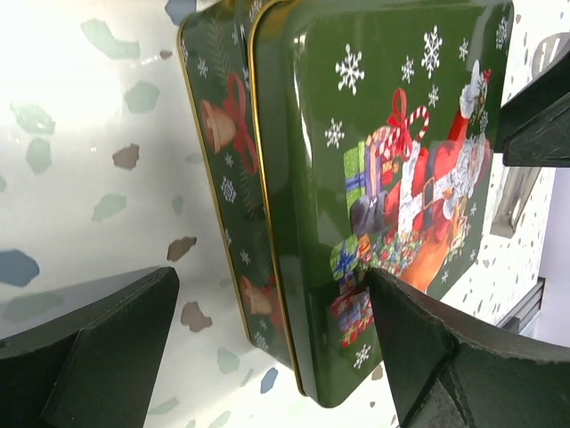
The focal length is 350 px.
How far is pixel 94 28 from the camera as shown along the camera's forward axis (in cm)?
11.7

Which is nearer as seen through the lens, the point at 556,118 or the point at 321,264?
the point at 321,264

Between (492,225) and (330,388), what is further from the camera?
(492,225)

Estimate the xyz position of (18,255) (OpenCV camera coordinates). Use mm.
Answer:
(-90, 13, 113)

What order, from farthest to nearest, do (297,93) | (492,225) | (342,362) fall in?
(492,225) > (342,362) > (297,93)

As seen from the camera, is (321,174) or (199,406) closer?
(321,174)

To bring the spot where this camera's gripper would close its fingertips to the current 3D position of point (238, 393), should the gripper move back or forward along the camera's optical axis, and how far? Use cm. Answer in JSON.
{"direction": "forward", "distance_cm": 4.2}

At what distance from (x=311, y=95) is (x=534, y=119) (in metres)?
0.127

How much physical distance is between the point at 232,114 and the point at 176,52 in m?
0.042

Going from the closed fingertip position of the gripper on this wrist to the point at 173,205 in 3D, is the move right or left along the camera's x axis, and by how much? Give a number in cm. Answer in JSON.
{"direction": "left", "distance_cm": 4.2}

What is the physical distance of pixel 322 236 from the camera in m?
0.118

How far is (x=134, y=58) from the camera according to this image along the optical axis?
0.127 m

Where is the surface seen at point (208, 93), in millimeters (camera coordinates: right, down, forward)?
(-31, -46, 130)

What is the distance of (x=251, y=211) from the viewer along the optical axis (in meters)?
0.135

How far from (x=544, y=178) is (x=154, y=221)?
0.693 metres

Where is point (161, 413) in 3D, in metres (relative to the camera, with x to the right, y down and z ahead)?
(-0.060, 0.091, 0.160)

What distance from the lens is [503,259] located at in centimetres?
51.1

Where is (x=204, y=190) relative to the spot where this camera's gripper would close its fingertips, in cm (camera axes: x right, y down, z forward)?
(-3.1, -3.6, 0.8)

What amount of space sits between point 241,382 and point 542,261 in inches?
30.47

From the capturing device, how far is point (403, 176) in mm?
144

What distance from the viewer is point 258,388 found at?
201 millimetres

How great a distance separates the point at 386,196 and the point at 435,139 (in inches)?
1.74

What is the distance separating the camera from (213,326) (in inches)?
6.77

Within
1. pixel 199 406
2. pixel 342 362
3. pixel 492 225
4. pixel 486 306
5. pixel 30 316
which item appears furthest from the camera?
pixel 486 306

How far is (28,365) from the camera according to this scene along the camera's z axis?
0.207 ft

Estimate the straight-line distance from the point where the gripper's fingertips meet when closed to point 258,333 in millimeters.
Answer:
43

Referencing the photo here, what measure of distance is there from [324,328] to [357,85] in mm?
88
